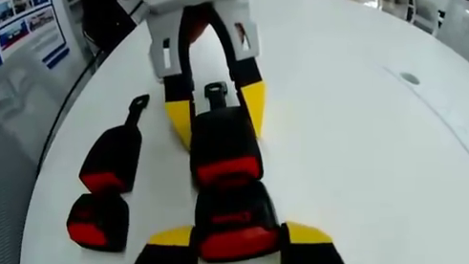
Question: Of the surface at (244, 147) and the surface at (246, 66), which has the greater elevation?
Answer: surface at (246, 66)

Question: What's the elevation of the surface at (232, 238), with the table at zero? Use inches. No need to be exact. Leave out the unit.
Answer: 1

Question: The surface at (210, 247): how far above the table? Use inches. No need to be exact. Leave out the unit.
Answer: 1

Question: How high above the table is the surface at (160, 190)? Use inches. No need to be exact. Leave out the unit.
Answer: 0

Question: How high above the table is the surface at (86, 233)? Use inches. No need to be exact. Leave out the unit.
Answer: 1

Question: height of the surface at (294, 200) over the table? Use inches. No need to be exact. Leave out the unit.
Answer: 0

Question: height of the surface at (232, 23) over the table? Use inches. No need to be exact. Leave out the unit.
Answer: 4

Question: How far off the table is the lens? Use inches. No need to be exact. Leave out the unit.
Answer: 5

